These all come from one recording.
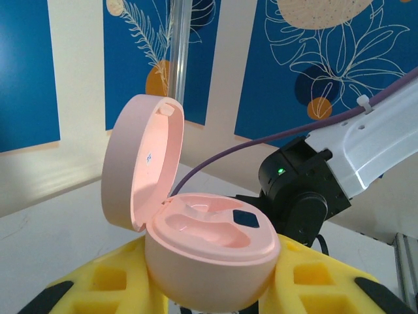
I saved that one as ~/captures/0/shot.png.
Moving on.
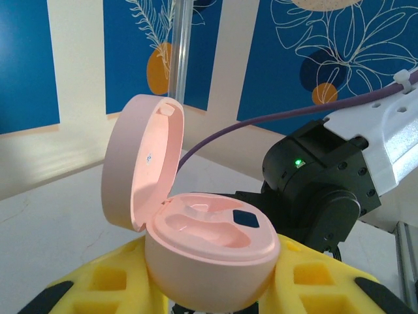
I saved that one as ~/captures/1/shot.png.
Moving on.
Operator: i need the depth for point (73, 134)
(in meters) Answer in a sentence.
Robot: The depth of point (73, 134) is 0.619 m.
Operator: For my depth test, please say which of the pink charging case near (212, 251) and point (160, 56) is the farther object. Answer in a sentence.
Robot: In this photo, of the pink charging case near (212, 251) and point (160, 56), the more distant one is point (160, 56).
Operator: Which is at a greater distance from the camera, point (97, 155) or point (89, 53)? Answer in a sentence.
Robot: Between point (97, 155) and point (89, 53), the greater distance from the camera belongs to point (97, 155).
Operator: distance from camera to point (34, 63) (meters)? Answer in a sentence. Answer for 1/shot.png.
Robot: The camera is separated from point (34, 63) by 0.500 m.
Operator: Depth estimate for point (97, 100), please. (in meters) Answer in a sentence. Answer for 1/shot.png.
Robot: The range from the camera to point (97, 100) is 0.647 m.
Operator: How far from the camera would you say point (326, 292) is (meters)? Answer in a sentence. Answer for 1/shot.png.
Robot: Measured from the camera, point (326, 292) is 0.057 m away.
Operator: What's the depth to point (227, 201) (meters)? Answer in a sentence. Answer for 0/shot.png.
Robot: The camera sees point (227, 201) at a depth of 0.105 m.
